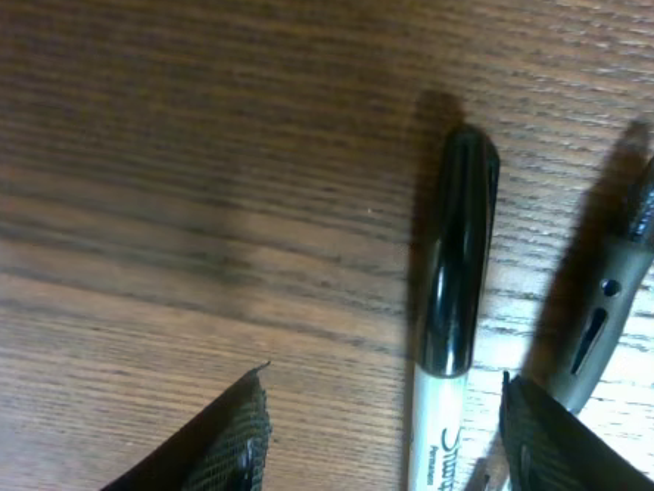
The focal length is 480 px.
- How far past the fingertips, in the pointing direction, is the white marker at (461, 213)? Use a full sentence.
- The axial distance from the jaws to the white marker at (461, 213) is 13 millimetres.
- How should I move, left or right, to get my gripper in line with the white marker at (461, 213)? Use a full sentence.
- To bring the tool in line with the white marker at (461, 213), nudge it right.
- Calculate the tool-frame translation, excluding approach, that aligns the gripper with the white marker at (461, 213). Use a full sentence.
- To line the gripper up with the white marker at (461, 213) in its own frame, it should move 14 millimetres right and 35 millimetres up.
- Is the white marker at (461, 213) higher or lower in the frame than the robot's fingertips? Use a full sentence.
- In the frame, the white marker at (461, 213) appears higher than the robot's fingertips.
